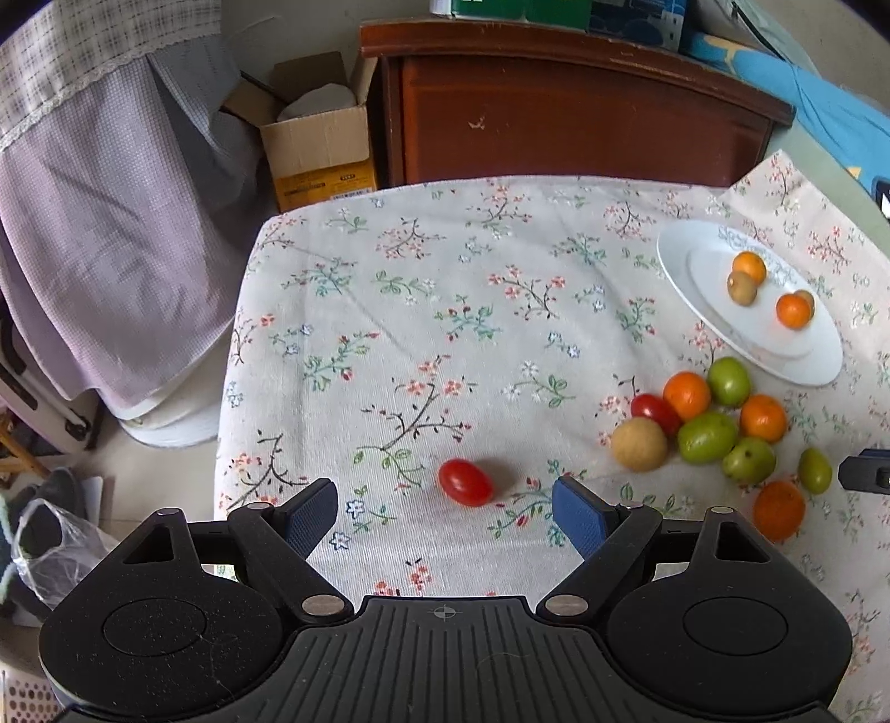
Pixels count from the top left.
**Question:** The green fruit at column 706, row 437 is fixed in place; which horizontal direction should the red cherry tomato at column 465, row 483 be shifted to reach it?
**Answer:** Right.

**Question:** To get the tan round fruit at column 638, row 440 over to the red cherry tomato at column 465, row 483, would it have to go right or left in the image?
**Answer:** Left.

**Question:** Is the red cherry tomato at column 465, row 483 too wide for gripper fingers that max out at 3 centimetres?
**Answer:** Nope.

**Question:** Compared to the white plate at column 696, row 252, is the red cherry tomato at column 465, row 483 more to the left or to the right in this photo?
**Answer:** Left.

**Question:** When the white plate at column 696, row 252 is moved over to the tan round fruit at column 638, row 440, does it end up farther from the camera or closer to it?
**Answer:** Closer.

**Question:** Against the red cherry tomato at column 465, row 483, is the white plate at column 696, row 252 down or up in the picture?
**Answer:** Up.

**Question:** Which is it for the white plate at column 696, row 252 to reach the green fruit at column 706, row 437: farther from the camera, or closer to it?
**Answer:** Closer.

**Question:** What vertical direction in the picture is the white plate at column 696, row 252 from the tan round fruit at column 638, row 440, up or down?
**Answer:** Up.

